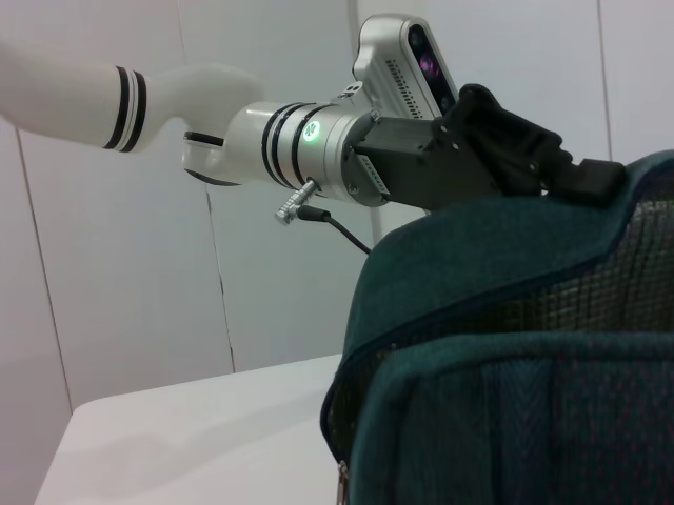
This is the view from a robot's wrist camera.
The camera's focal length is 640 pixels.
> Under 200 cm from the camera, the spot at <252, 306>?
yes
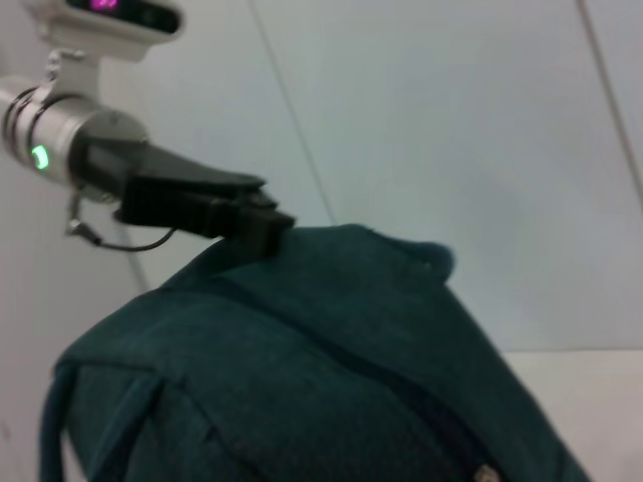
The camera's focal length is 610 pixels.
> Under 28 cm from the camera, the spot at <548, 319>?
no
